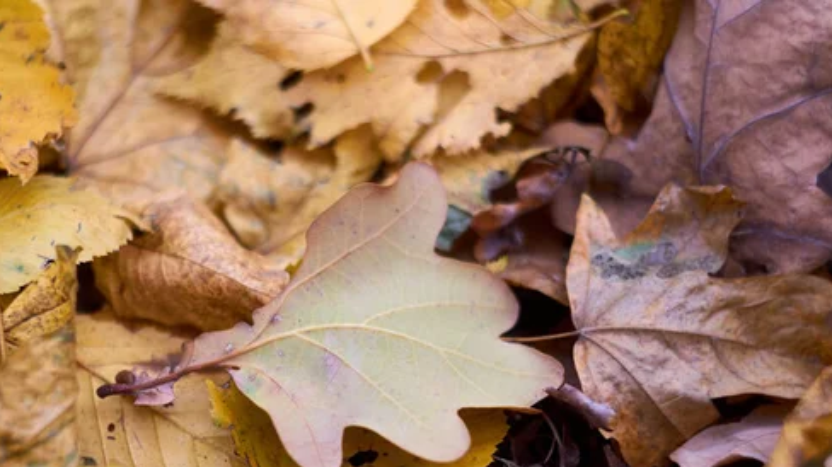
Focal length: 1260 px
What's the minimum gripper opening that fits around the brown leaf at pixel [686, 322]?
Answer: 2.4 inches.
From this vantage point, how far off is the brown leaf at pixel [686, 322]?
Answer: 11.2 inches.
